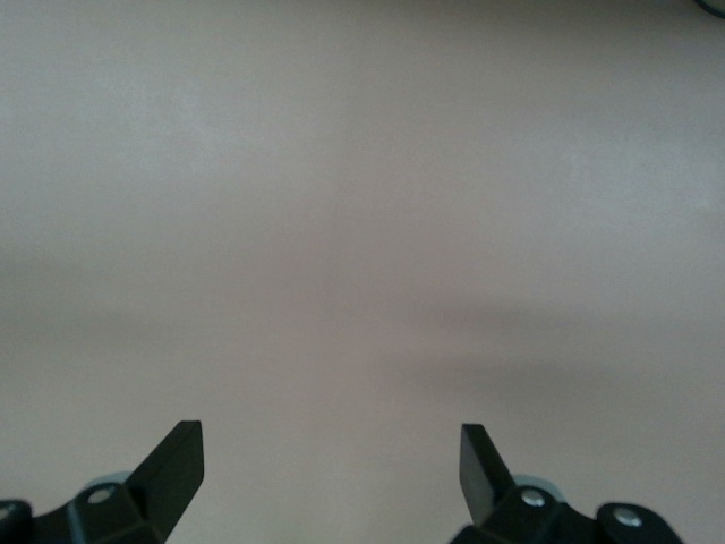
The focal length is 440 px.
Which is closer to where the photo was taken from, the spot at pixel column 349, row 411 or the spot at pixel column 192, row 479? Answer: the spot at pixel column 192, row 479
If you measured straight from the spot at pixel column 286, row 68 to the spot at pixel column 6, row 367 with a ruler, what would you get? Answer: 54.0 cm
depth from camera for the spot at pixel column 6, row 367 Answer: 58.2 cm
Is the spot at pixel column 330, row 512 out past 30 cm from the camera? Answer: yes
